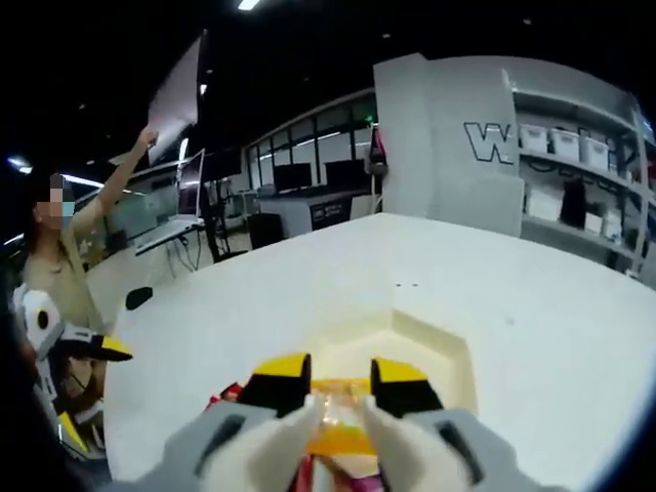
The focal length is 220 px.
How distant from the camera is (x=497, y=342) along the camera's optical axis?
0.23m

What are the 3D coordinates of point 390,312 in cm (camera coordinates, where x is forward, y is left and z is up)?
(28.9, -7.3, -7.5)

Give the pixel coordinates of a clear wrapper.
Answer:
(338, 407)

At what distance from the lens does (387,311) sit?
29.1 centimetres

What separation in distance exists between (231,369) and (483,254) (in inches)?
25.75

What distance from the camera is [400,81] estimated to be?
1.81m

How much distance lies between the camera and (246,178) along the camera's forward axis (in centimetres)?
470.5

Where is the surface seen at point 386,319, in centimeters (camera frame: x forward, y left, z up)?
(28.7, -6.8, -8.5)

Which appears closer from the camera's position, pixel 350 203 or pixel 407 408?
pixel 407 408

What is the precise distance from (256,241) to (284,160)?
104.44 inches

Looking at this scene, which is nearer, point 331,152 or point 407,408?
point 407,408

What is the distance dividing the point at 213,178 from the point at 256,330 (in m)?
2.40

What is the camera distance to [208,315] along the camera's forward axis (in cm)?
35.0

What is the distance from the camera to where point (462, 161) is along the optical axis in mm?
1912

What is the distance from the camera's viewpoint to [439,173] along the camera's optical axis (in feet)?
6.96

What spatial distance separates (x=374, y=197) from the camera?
2550mm

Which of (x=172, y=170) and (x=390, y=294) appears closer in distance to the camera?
(x=390, y=294)

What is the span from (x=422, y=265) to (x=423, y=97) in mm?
2326

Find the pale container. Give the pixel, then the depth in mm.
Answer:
(452, 354), 216 mm
